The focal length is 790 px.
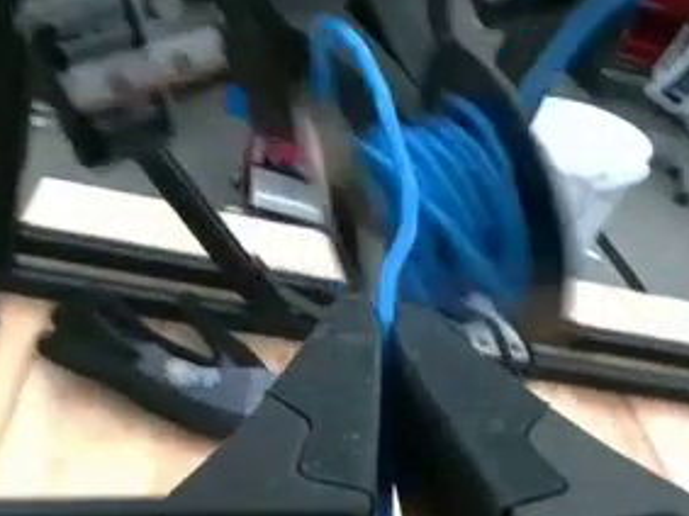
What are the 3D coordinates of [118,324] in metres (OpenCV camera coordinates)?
(-0.165, 0.048, 0.571)

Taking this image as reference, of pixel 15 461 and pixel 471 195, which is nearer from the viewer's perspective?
pixel 471 195

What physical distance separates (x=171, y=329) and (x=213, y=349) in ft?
0.142

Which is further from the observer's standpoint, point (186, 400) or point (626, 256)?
point (626, 256)

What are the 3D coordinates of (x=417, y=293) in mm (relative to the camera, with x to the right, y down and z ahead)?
(14, 6, 151)

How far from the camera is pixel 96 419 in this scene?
20.29 inches

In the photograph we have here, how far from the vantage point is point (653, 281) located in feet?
8.937

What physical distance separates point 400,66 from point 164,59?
85mm

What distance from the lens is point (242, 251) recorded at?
1.986 ft

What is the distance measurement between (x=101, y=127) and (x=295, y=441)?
191 millimetres

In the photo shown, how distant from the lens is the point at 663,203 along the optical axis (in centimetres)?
337.1

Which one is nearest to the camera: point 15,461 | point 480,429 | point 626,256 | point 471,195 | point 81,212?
point 480,429

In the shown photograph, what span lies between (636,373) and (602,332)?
5.1cm

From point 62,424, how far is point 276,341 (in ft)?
0.600

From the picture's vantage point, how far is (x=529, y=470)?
0.063 m

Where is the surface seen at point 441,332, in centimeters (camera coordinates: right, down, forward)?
(1.1, 0.8, 9.3)

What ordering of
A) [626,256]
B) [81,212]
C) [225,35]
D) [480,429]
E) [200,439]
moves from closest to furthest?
1. [480,429]
2. [225,35]
3. [200,439]
4. [81,212]
5. [626,256]

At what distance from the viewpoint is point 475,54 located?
15.9 cm

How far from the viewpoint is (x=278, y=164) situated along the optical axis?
2.137 m

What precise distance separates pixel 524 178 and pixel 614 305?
730 mm

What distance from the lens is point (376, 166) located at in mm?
155

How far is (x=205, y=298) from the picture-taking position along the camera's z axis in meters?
0.630
